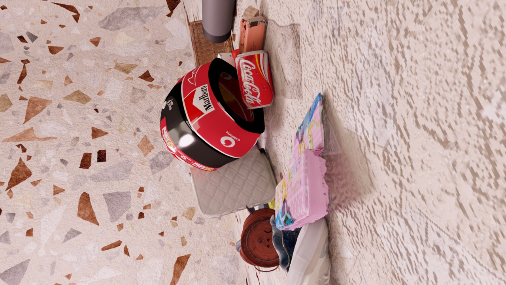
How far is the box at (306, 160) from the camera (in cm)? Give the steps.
Opposite edges: (317, 95), (316, 220)
Real size ≈ 18.5 cm
Size in the image = √((317 − 316)² + (220 − 95)²) = 125 px
Focal length ≈ 360 px
Distance = focal length × real size / size in the image = 360 × 18.5 / 125 = 53.3 cm
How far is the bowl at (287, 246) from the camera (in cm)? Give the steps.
Opposite edges: (298, 228), (286, 271)
Real size ≈ 8.8 cm
Size in the image = √((298 − 286)² + (271 − 228)²) = 45 px
Distance = focal length × real size / size in the image = 360 × 8.8 / 45 = 70.4 cm
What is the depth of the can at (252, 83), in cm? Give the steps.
Opposite edges: (250, 51), (259, 108)
Real size ≈ 11.1 cm
Size in the image = √((259 − 250)² + (108 − 51)²) = 58 px
Distance = focal length × real size / size in the image = 360 × 11.1 / 58 = 68.9 cm
